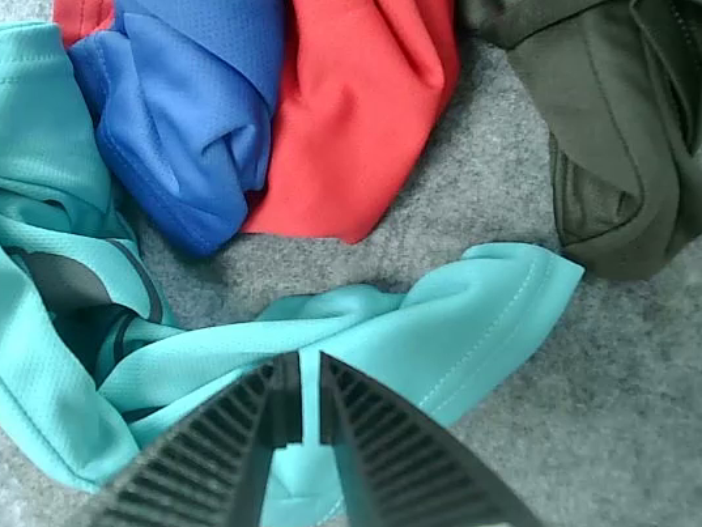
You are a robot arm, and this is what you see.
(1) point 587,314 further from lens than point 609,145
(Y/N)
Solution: Y.
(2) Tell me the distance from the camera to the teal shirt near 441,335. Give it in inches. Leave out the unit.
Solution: 6.8
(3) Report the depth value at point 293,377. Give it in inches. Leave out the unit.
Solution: 5.0
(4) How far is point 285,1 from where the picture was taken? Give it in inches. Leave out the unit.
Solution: 6.7
